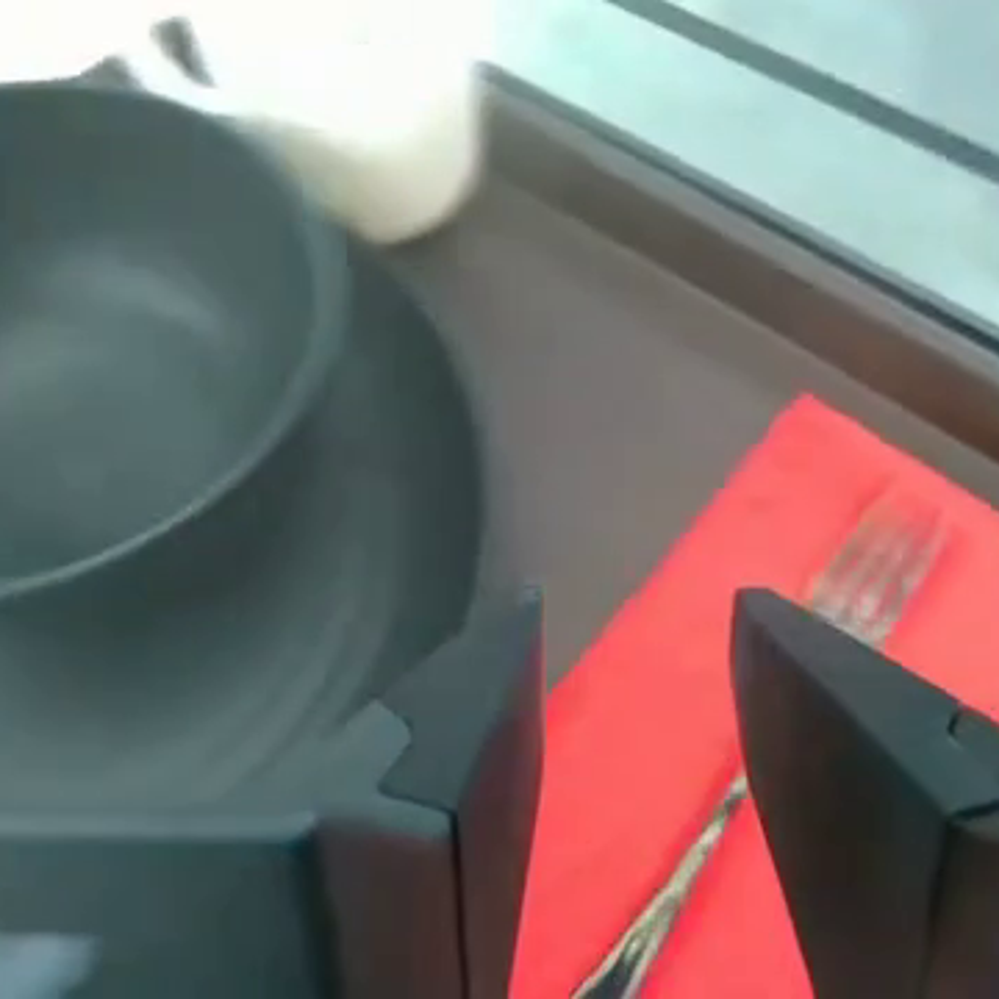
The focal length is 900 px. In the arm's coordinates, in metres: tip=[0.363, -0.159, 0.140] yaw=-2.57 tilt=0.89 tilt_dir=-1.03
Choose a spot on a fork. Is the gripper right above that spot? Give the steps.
Fork: at (856, 578)
Where the gripper would land: (566, 842)
Error right in the image ≈ 0.087 m
Error up in the image ≈ 0.076 m
Image right, in the arm's axes = (cos(yaw), sin(yaw)) = (cos(-2.57), sin(-2.57)) = (-0.841, -0.541)
Image up, in the arm's axes = (-sin(yaw), cos(yaw)) = (0.541, -0.841)
Move = error right · image right + error up · image up = 0.087 · (-0.841, -0.541) + 0.076 · (0.541, -0.841) = (-0.032, -0.111) m
Goal = tip + move = (0.363, -0.159) + (-0.032, -0.111) = (0.331, -0.270) m
Length of the move = √((-0.032)² + (-0.111)²) = 0.116 m
Lined up (within 0.02 m)? 0.116 ≥ 0.02, so no
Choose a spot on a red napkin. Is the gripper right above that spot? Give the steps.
Red napkin: at (997, 628)
Where the gripper would land: (566, 842)
Error right in the image ≈ 0.127 m
Error up in the image ≈ 0.060 m
Image right, in the arm's axes = (cos(yaw), sin(yaw)) = (cos(-2.57), sin(-2.57)) = (-0.841, -0.541)
Image up, in the arm's axes = (-sin(yaw), cos(yaw)) = (0.541, -0.841)
Move = error right · image right + error up · image up = 0.127 · (-0.841, -0.541) + 0.060 · (0.541, -0.841) = (-0.074, -0.119) m
Goal = tip + move = (0.363, -0.159) + (-0.074, -0.119) = (0.289, -0.278) m
Length of the move = √((-0.074)² + (-0.119)²) = 0.140 m
Lined up (within 0.02 m)? 0.140 ≥ 0.02, so no
